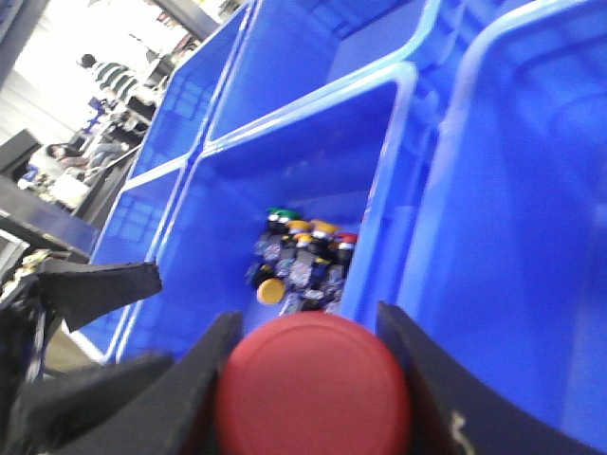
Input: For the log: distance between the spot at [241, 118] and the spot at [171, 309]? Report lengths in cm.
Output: 29.0cm
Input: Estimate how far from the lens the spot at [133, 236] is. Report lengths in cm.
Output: 105.4cm
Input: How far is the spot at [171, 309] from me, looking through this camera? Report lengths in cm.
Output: 64.4cm
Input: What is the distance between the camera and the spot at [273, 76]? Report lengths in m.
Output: 0.717m
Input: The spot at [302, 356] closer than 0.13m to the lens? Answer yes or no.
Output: yes
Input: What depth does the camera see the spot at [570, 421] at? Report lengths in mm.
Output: 300mm
